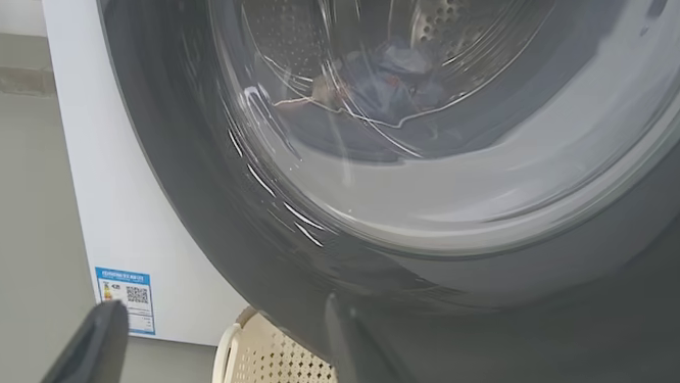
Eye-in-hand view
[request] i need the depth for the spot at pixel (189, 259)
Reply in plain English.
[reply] Around 0.521 m.
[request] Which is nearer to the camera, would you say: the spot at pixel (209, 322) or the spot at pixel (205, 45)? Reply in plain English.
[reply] The spot at pixel (205, 45) is closer.
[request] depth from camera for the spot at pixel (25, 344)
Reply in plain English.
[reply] 0.561 m or so.
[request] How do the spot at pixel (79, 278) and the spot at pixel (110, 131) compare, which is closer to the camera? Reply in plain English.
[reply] That would be the spot at pixel (110, 131).
